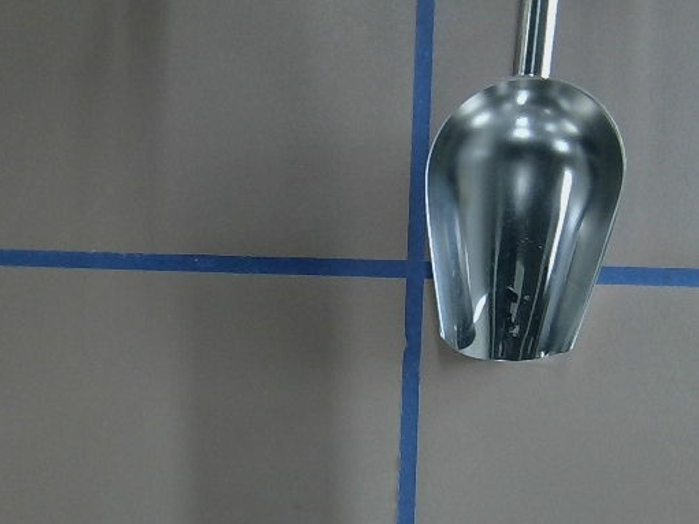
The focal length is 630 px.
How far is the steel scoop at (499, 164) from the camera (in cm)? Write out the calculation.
True span ~ 9.5 cm
Opposite edges: (427, 164), (624, 164)
Span in pixels = 624 - 427 = 197 px
Depth = focal length * true span / span in pixels = 630 * 9.5 / 197 = 30.4 cm
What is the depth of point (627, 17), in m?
0.345
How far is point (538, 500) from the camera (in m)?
0.353
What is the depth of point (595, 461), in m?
0.350
